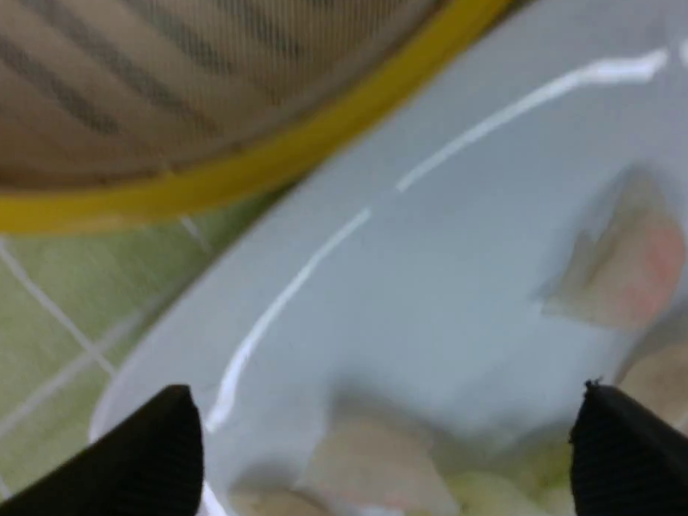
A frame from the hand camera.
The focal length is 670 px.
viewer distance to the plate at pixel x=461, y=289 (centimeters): 19.3
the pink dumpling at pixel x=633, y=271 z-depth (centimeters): 19.6
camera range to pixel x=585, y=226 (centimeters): 19.2
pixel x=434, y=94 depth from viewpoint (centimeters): 18.3
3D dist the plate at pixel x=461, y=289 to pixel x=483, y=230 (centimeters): 1.8
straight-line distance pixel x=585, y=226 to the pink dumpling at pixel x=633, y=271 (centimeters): 2.1
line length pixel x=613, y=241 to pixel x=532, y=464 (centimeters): 7.3
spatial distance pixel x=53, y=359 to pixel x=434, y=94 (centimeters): 13.0
